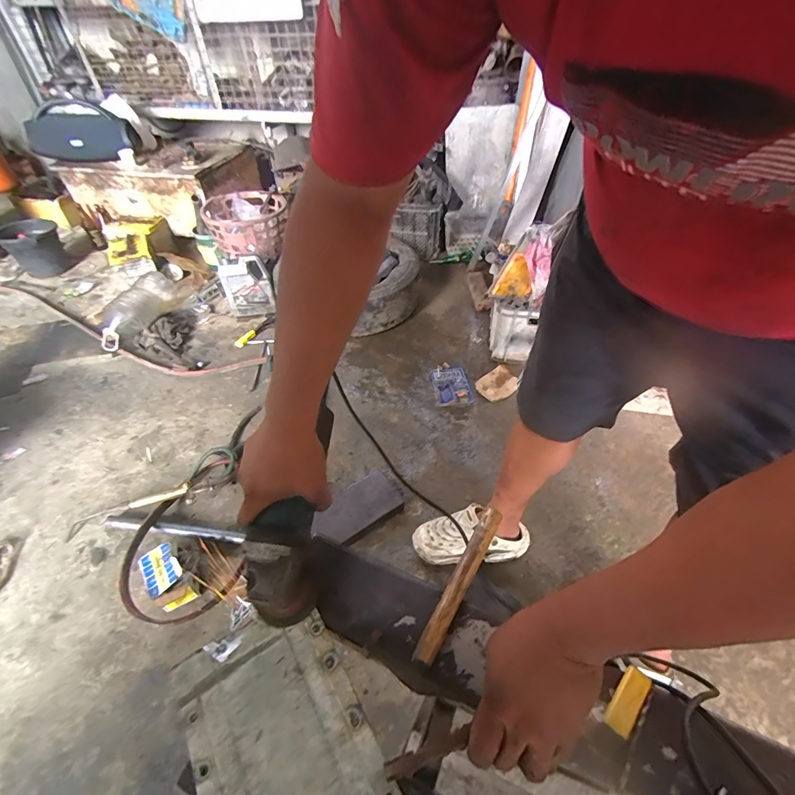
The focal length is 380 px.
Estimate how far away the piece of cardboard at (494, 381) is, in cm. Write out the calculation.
Edge pixels: (481, 396), (513, 373)
Real size ≈ 14.4 cm
Size in the image = √((513 - 481)² + (396 - 373)²) = 39 px
Distance from the camera = focal length · real size / size in the image = 380 · 14.4 / 39 = 140.3 cm
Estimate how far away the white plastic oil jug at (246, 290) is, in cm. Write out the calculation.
Edge pixels: (246, 256), (246, 317)
Real size ≈ 27.3 cm
Size in the image = 317 - 256 = 61 px
Distance from the camera = focal length · real size / size in the image = 380 · 27.3 / 61 = 170.1 cm
